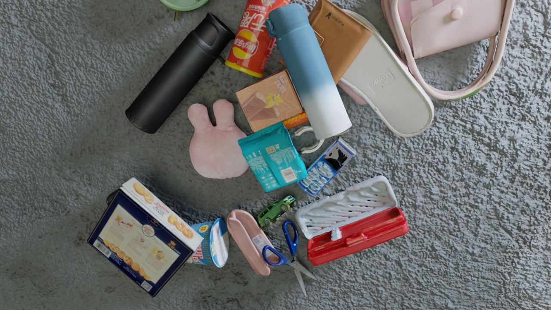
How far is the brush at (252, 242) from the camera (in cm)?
80.7
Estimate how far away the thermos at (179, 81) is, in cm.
72.9
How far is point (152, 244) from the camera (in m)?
0.744
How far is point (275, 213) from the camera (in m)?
0.780
